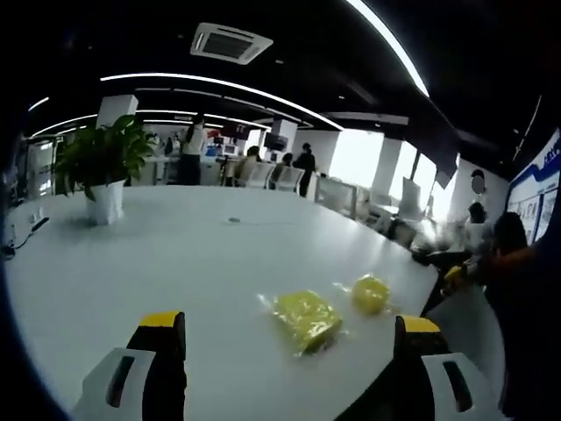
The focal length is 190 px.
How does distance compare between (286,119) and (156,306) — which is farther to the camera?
(286,119)

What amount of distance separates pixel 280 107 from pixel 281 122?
728 mm

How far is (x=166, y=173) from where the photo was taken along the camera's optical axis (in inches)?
105.48

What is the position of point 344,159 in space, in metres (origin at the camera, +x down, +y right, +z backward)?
(-1.970, 1.574, -5.019)

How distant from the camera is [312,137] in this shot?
575.4cm

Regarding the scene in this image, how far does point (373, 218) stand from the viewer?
2402 mm

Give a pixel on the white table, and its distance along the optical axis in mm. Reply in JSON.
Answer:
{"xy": [211, 254], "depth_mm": 392}

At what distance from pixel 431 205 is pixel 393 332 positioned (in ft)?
6.27

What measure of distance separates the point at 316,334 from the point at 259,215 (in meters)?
0.56

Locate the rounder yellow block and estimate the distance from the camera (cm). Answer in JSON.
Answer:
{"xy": [371, 295], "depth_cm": 33.4}

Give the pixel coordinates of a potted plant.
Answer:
(105,171)

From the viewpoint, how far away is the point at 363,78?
2.21m

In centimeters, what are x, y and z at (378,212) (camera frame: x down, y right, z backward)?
(-18.6, 118.0, -228.9)

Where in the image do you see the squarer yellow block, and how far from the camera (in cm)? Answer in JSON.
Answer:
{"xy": [306, 320], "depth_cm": 24.6}

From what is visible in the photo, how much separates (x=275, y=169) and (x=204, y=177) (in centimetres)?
126.1

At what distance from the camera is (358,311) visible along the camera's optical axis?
0.33 meters

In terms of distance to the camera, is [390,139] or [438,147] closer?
[438,147]

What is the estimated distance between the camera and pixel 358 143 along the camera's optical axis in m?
4.65

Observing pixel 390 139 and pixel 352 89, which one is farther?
pixel 390 139

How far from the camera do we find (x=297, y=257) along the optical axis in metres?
0.49

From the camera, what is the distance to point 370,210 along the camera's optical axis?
245.6cm
